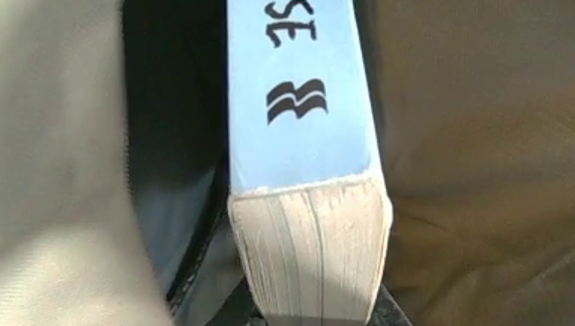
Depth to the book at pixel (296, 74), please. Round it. Its depth is about 10cm.
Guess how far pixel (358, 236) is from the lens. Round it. 10cm from the camera.
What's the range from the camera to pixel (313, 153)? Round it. I'd estimate 9cm.
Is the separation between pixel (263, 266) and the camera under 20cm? Yes.
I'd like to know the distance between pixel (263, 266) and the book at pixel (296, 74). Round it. My estimate is 3cm.
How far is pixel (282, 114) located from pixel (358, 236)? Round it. About 2cm apart.
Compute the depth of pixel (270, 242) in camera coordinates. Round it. 10cm.
